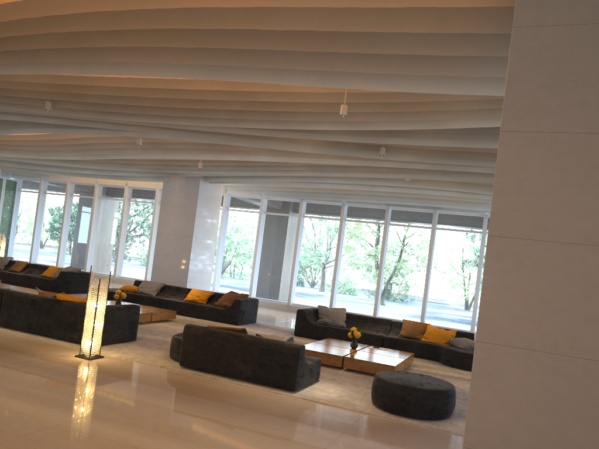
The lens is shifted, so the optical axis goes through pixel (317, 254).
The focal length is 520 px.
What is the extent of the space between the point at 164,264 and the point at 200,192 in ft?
7.65

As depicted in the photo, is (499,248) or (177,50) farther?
(177,50)

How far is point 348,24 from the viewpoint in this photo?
479 cm

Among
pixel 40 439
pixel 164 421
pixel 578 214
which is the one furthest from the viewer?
pixel 164 421

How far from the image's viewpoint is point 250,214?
671 inches

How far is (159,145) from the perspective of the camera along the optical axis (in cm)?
1131

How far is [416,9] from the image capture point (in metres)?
4.65

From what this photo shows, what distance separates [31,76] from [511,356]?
823 cm

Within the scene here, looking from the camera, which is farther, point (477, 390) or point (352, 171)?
point (352, 171)

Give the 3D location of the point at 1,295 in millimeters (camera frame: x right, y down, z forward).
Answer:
(-4870, 634, 7995)

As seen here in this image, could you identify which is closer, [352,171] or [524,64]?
[524,64]

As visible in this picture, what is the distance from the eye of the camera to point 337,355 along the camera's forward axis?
794 cm

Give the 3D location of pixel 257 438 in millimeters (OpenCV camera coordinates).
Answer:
(-525, 1615, 4557)

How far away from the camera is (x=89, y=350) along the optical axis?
6.68 meters

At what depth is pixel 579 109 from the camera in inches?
115

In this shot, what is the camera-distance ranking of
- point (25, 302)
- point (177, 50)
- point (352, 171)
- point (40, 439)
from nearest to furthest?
1. point (40, 439)
2. point (177, 50)
3. point (25, 302)
4. point (352, 171)

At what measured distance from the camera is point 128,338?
7.98 m

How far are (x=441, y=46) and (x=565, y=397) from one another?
3.40m

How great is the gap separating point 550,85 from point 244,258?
47.8 feet

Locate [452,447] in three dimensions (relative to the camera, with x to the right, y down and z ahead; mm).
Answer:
(1290, 1846, 4957)

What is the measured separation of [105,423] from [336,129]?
4825 mm

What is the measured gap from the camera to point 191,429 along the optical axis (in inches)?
179

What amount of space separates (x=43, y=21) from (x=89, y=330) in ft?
12.1
